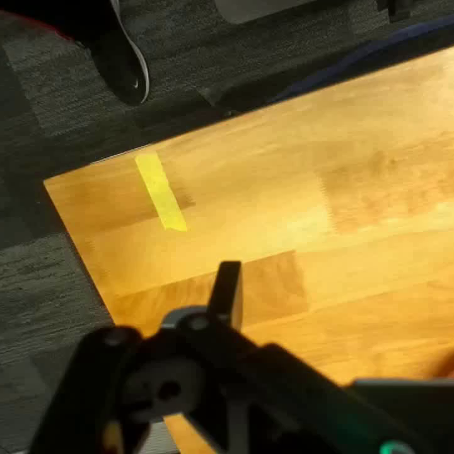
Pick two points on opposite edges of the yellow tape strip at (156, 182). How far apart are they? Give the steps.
Real span ≈ 8.8 cm
Edges: (144, 153), (177, 231)
Span in the image = √((177 - 144)² + (231 - 153)²) = 85 px
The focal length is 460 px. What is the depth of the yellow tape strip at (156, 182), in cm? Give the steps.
Distance from the camera = focal length · real span / span in the image = 460 · 8.8 / 85 = 47.6 cm
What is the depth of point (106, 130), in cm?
131.1
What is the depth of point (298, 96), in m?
0.45
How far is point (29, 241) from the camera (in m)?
1.44
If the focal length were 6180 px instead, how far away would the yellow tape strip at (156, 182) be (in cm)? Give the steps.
Distance from the camera = focal length · real span / span in the image = 6180 · 8.8 / 85 = 639.8 cm
